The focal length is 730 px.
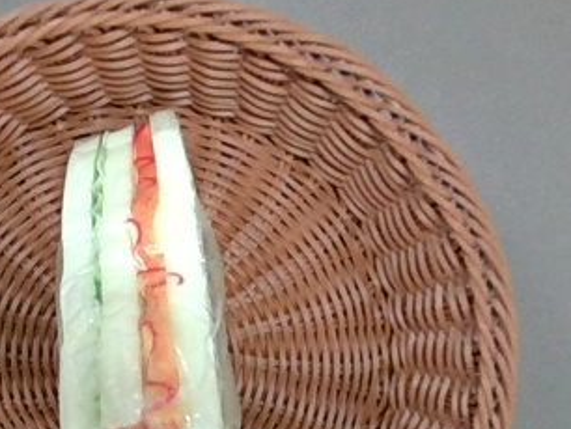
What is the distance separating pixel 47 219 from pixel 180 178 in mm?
87

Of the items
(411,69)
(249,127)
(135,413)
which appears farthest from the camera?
(411,69)

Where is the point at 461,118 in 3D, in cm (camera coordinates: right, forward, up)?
(7.8, 34.7, 4.3)

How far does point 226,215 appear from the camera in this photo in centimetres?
31.4

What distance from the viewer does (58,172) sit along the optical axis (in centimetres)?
30.8

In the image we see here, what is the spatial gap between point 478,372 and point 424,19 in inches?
6.23

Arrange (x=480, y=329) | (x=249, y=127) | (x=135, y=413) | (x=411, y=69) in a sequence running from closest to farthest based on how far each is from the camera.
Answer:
(x=135, y=413) → (x=480, y=329) → (x=249, y=127) → (x=411, y=69)

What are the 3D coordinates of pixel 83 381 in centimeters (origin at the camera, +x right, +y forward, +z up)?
(-6.1, 20.9, -5.0)

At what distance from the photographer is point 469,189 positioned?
28.6 centimetres

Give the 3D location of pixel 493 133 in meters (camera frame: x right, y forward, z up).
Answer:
(0.093, 0.349, 0.036)

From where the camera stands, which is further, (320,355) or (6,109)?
(320,355)

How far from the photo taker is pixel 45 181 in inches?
12.13

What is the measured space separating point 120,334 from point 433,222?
0.450 ft

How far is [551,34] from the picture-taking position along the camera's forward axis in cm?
35.2

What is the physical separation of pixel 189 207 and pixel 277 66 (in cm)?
7.0

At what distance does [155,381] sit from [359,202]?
5.57 inches

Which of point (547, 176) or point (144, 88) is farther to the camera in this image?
point (547, 176)

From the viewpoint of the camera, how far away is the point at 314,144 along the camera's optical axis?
1.026 ft

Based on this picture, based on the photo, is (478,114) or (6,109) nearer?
(6,109)

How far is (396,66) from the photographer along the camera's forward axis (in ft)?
1.122

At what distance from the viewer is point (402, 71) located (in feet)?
1.124

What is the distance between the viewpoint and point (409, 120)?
0.930 ft

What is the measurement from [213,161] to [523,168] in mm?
143
